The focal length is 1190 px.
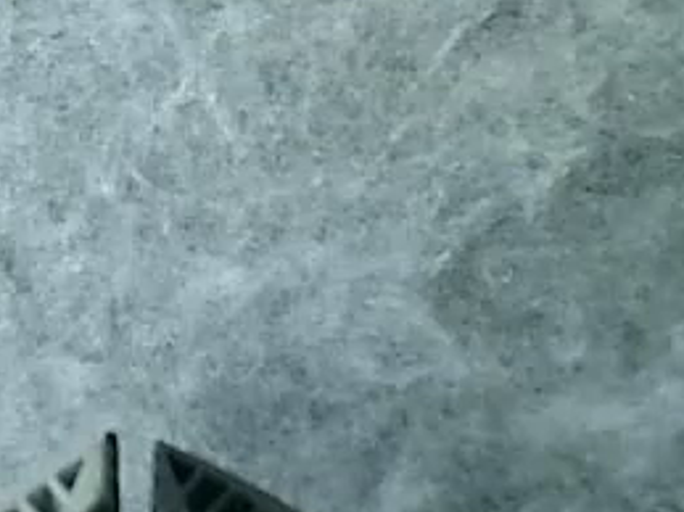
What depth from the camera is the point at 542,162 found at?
17.6cm

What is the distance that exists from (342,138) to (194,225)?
0.026 metres

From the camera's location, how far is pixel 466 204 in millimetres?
174

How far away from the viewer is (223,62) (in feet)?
0.606

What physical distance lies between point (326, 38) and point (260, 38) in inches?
0.40

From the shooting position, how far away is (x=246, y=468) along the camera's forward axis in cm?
16.2

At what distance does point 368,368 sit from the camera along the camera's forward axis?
0.545ft

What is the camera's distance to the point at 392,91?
0.595 ft

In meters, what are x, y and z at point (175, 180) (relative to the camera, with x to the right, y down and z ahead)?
(-0.025, -0.011, 0.178)

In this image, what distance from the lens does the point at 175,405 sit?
165 millimetres

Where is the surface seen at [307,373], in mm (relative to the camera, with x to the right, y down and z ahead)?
(-5, 16, 166)

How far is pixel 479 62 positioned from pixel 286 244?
0.041 meters

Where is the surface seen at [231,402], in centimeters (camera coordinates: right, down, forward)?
(-1.5, 2.0, 16.5)

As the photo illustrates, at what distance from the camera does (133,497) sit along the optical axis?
0.529 ft

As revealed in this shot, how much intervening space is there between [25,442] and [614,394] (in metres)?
0.081

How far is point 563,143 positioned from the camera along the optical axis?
177 millimetres

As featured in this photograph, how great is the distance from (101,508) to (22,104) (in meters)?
0.090
